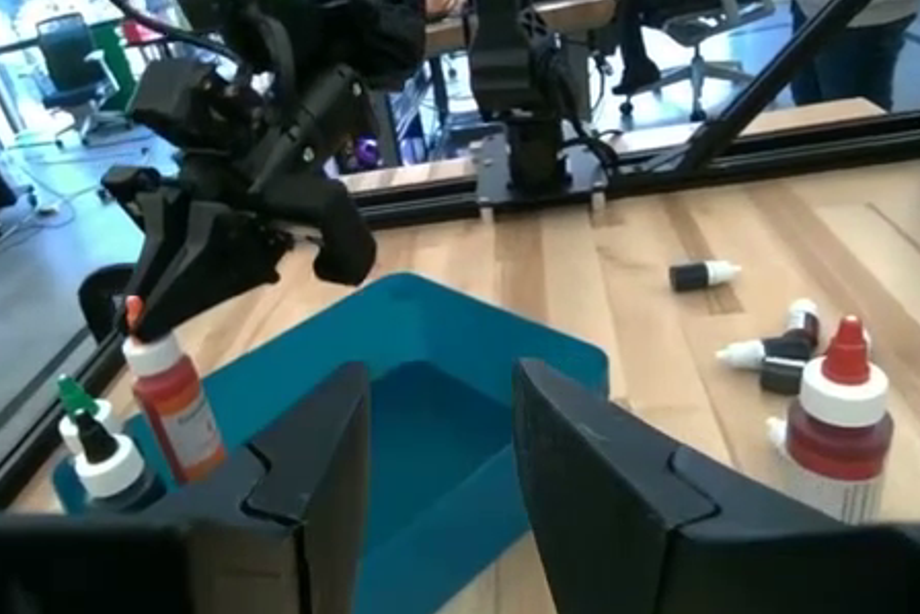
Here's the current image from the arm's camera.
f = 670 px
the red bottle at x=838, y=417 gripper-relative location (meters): 0.158 right, 0.077 down and 0.116 forward
